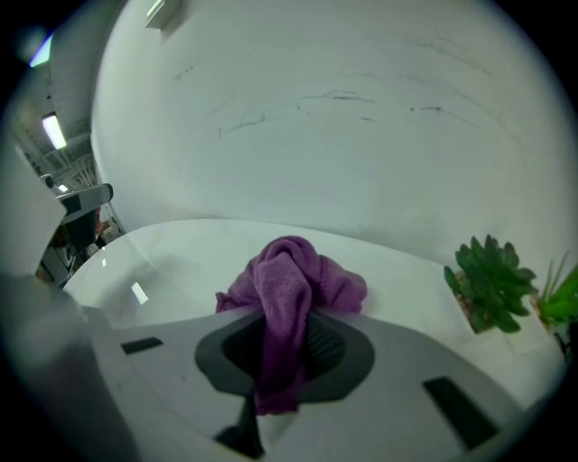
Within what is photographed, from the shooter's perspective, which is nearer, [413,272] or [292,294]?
[292,294]

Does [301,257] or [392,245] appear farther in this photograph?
[392,245]

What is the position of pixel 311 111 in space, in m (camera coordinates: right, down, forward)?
(0.025, -0.146, 0.129)

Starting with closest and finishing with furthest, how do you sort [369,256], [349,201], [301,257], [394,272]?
[301,257], [394,272], [369,256], [349,201]

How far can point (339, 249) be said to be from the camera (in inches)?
6.76

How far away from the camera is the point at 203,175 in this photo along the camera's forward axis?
238 mm

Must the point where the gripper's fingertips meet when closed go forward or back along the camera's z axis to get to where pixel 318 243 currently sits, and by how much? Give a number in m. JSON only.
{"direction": "forward", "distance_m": 0.079}

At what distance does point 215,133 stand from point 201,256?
204 mm

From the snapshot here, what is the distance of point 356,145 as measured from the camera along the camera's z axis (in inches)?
5.29

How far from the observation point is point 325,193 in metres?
0.181

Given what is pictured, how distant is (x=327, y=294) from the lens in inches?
3.85

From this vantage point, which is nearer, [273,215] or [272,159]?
[272,159]

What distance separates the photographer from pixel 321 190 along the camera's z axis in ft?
0.593

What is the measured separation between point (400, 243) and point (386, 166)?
4.56 inches

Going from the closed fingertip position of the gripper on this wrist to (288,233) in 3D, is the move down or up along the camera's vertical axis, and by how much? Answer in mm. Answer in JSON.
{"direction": "up", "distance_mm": 54}

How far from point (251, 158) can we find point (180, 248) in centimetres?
20.0

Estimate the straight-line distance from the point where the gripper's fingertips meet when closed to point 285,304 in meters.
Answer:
0.030

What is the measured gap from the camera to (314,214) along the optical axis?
0.671ft

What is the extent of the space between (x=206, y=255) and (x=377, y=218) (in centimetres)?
25.6

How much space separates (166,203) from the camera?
14.03 inches

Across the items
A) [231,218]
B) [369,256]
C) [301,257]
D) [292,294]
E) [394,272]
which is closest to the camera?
[292,294]

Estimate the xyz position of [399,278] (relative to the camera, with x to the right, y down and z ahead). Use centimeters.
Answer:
(12.0, 4.9, 12.2)

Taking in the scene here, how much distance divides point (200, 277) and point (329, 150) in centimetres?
22.8

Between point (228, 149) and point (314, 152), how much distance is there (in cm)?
14.2

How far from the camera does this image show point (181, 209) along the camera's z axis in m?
0.334

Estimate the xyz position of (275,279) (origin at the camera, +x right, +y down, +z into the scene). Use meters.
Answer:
(-0.010, 0.031, 0.089)

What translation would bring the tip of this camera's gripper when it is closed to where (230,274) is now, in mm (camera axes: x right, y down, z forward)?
(-65, -4, 47)
